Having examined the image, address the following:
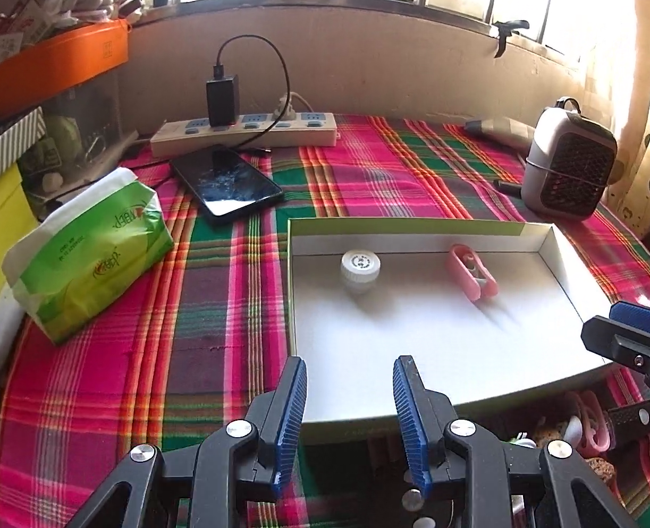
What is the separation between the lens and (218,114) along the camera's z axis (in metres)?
0.39

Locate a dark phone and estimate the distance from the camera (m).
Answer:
(227, 183), 0.317 m

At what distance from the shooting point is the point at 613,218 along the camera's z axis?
0.37m

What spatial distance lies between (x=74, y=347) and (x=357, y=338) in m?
0.20

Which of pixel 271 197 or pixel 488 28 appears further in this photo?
pixel 488 28

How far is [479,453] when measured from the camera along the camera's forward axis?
0.06 metres

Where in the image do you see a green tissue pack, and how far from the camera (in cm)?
(89, 262), 19.4 cm

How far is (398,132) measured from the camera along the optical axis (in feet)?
1.58

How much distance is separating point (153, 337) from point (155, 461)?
0.15 m

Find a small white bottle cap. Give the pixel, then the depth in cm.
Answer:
(360, 265), 22.2 cm

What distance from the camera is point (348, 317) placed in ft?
0.70

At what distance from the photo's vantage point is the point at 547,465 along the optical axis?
5.3 centimetres

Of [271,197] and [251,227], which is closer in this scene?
[251,227]

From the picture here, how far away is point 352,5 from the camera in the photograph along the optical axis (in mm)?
420

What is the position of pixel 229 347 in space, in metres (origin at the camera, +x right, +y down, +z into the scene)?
(-0.060, 0.051, 0.193)

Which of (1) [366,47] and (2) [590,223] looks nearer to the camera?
(2) [590,223]

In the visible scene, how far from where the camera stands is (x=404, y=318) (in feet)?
0.70

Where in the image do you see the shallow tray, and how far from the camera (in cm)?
(557, 262), 24.7 cm

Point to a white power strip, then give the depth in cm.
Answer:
[243,133], 39.1 cm

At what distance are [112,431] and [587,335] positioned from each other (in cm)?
26.7

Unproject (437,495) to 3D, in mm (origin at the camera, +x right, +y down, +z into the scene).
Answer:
(26, 55, 60)

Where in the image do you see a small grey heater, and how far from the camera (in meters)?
[570,166], 0.280 meters

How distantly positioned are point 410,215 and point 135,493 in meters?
0.30
